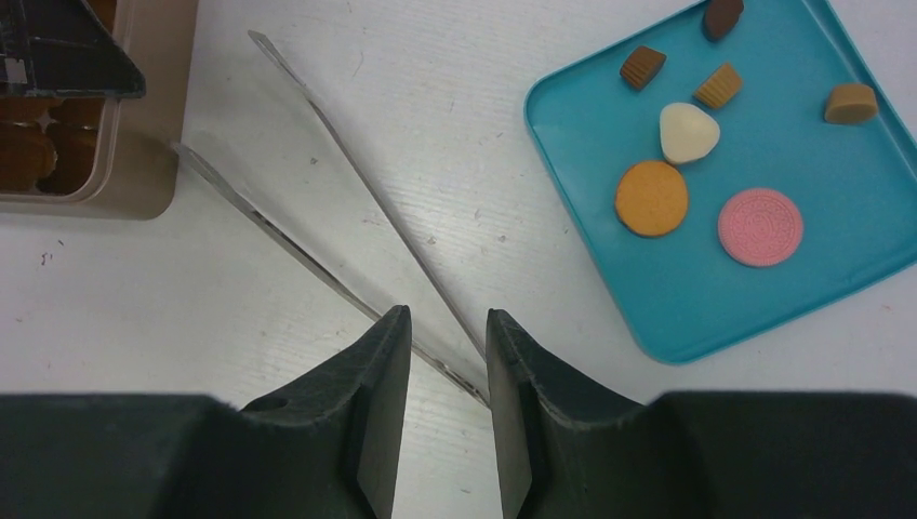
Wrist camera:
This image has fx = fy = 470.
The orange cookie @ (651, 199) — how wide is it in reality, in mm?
Something like 40 mm.
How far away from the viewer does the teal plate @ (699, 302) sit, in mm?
Roughly 269 mm.
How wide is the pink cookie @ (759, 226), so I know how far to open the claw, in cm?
Something like 4.5 cm.
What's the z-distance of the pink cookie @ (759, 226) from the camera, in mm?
The camera is 263 mm from the pink cookie @ (759, 226).
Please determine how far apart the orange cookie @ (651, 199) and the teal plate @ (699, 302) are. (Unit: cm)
The distance is about 6.5 cm.
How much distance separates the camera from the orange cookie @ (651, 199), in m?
Somewhere near 0.268 m.
